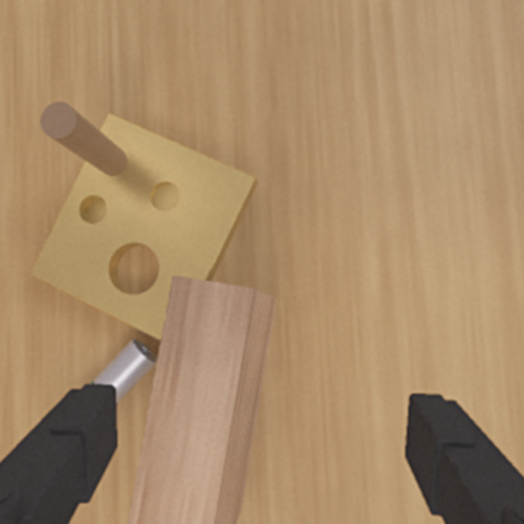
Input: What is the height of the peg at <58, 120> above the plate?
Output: 0.052m.
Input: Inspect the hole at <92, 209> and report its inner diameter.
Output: 0.013m.
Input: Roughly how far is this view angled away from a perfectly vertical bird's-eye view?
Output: 8°.
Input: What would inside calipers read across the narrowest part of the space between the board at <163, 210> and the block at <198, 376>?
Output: 0.006m.
